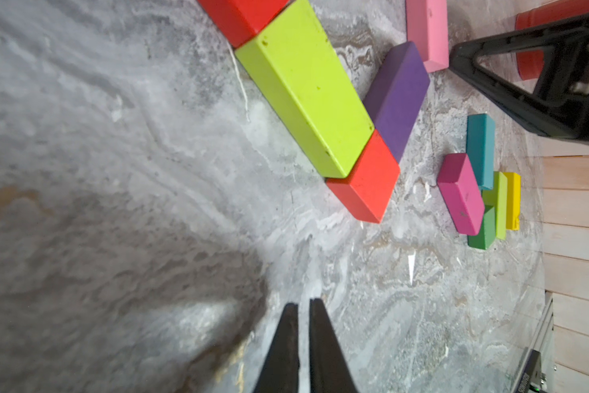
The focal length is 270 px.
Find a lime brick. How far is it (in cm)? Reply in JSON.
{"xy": [291, 62], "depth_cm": 9.0}
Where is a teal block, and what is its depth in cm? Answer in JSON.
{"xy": [480, 127], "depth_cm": 23.2}
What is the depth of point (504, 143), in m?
0.324
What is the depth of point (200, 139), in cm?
8.5
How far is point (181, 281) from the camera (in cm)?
8.0
